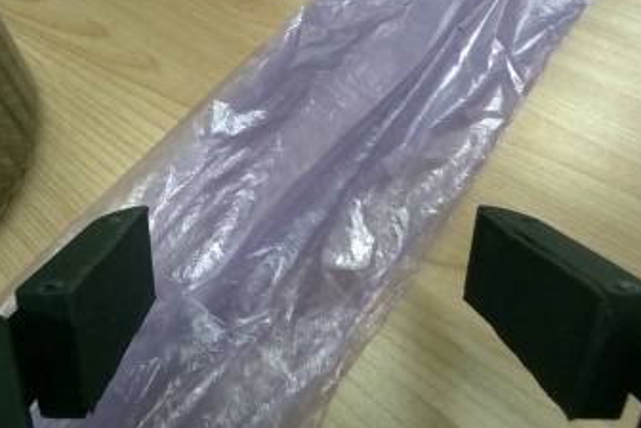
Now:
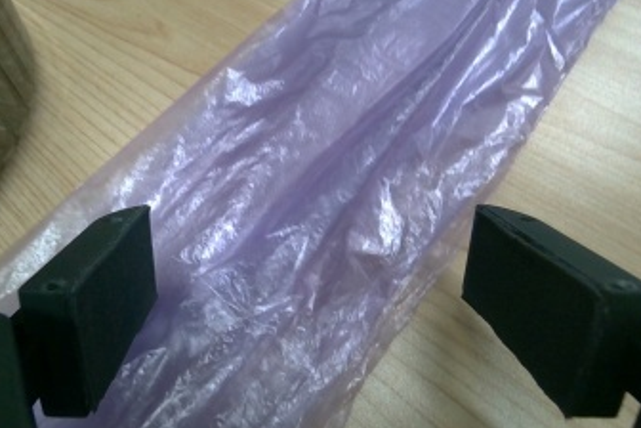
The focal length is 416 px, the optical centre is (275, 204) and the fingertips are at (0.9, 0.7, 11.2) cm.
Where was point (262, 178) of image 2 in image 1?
[245, 202]
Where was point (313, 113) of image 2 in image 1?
[292, 141]
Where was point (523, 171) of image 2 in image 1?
[485, 188]
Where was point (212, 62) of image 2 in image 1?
[201, 94]
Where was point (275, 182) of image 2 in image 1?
[257, 206]
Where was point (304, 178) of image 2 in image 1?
[283, 202]
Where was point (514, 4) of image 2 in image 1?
[476, 33]
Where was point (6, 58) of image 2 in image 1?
[11, 96]
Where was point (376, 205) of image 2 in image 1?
[348, 224]
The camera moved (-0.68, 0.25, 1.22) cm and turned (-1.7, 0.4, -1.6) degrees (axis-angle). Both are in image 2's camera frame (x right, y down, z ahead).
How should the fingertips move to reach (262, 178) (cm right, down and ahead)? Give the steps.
Same point in image 1: (245, 202)
Lens distortion: small
With the camera's turn undone = (245, 202) rotated by (1.7, -0.4, 1.6) degrees = (242, 189)
Parallax in x = 242 - 262 = -20 px
Pixels from centre = 242 - 275 = -33 px
Depth = (focal length * move right - pixels from centre * move ahead) / parallax = (416 * (-0.68) - (-33) * 1.22) / (-20) = (-282.88 - (-40.26)) / (-20) = -242.62 / (-20) = 12.1 cm
Right of the camera = (x - centre x) * depth / focal length = (262 - 275) * 12.1 / 416 = -0.4 cm
Down from the camera = (y - centre y) * depth / focal length = (178 - 204) * 12.1 / 416 = -0.8 cm
Offset = (right, down, depth) - fingertips = (-0.4, -0.8, 12.1) - (0.9, 0.7, 11.2) = (-1.3, -1.5, 0.9) cm
Is that point where the fingertips would close? maybe
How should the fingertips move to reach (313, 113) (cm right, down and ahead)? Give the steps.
Same point in image 1: (292, 141)
Lens distortion: small
With the camera's turn undone = (292, 141) rotated by (1.7, -0.4, 1.6) degrees = (291, 129)
Parallax in x = 291 - 313 = -22 px
Pixels from centre = 291 - 275 = 16 px
Depth = (focal length * move right - pixels from centre * move ahead) / parallax = (416 * (-0.68) - 16 * 1.22) / (-22) = (-282.88 - 19.52) / (-22) = -302.4 / (-22) = 13.7 cm
Right of the camera = (x - centre x) * depth / focal length = (313 - 275) * 13.7 / 416 = 1.3 cm
Down from the camera = (y - centre y) * depth / focal length = (113 - 204) * 13.7 / 416 = -3.0 cm
Offset = (right, down, depth) - fingertips = (1.3, -3.0, 13.7) - (0.9, 0.7, 11.2) = (0.4, -3.7, 2.5) cm
Is that point where the fingertips would close? no
